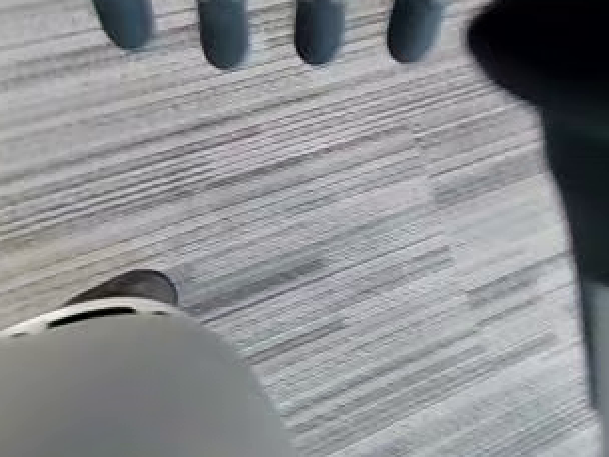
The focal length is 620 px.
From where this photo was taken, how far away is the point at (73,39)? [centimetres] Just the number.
56.2
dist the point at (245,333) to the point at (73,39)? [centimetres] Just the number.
31.8
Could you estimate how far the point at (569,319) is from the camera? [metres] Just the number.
0.768
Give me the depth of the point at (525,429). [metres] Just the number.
0.733
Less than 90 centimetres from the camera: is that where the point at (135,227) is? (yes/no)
Yes.
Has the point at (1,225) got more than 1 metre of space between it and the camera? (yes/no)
No.
